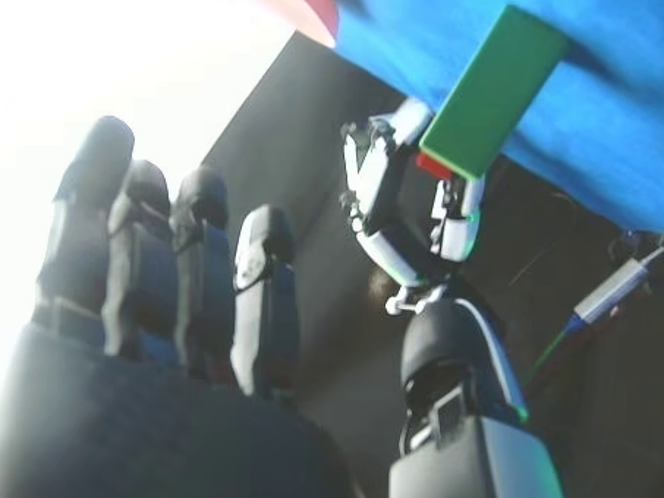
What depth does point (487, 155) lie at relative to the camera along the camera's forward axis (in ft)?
0.65

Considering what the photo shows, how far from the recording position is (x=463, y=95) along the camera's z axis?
198 millimetres

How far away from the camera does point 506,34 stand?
191 mm

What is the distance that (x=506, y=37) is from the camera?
191 mm
